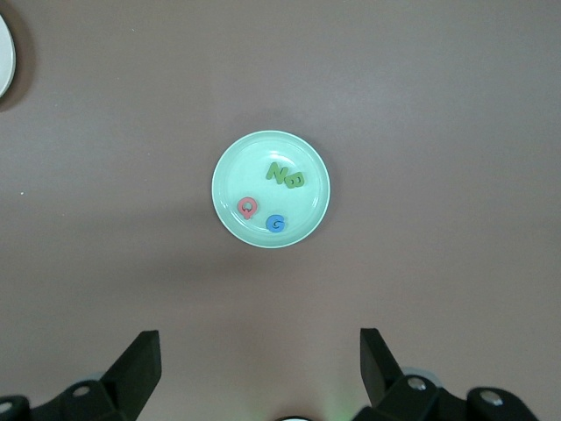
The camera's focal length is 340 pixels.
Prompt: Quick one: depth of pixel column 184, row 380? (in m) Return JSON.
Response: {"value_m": 0.663}

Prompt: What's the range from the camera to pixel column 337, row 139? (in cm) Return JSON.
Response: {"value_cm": 57.6}

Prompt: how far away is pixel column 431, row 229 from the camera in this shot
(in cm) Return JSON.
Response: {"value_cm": 59.9}

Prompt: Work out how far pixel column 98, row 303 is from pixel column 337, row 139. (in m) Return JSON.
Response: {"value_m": 0.535}

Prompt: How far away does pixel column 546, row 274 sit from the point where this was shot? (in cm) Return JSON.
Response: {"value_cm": 60.8}

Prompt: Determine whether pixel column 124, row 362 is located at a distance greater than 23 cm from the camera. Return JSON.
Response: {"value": false}

